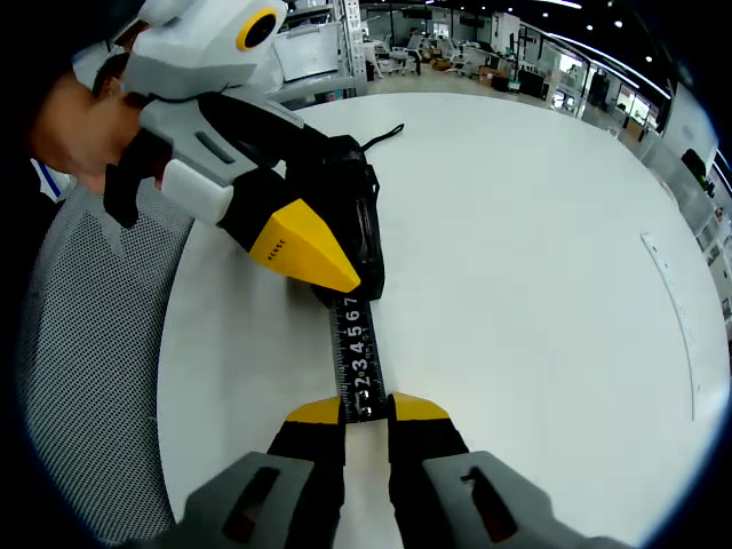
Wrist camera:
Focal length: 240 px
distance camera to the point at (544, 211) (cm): 18.8
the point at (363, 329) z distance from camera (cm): 12.7
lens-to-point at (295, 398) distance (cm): 12.8
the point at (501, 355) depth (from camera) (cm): 13.0
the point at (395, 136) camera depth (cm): 26.7
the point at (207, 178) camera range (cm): 7.2
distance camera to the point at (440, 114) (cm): 30.7
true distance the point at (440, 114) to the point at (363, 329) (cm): 36.4
